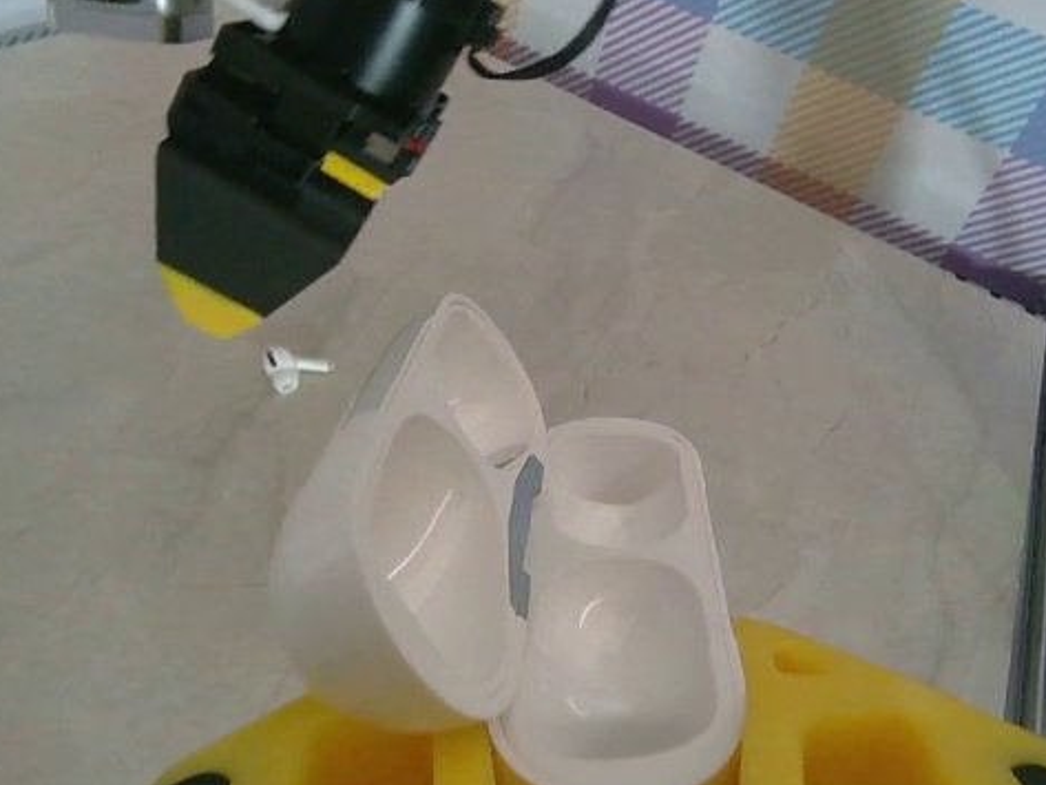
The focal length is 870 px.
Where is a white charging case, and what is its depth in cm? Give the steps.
Position in the image: (441, 598)
Edges: (324, 455), (741, 714)
Size in the image = sqrt((741 - 324)**2 + (714 - 455)**2) = 491 px
True size ~ 3.8 cm
Distance from the camera = focal length * true size / size in the image = 870 * 3.8 / 491 = 6.7 cm
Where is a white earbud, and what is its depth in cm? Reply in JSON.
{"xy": [284, 368], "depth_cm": 41.4}
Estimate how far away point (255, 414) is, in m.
0.40
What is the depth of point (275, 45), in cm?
26.3
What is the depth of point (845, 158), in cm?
74.2
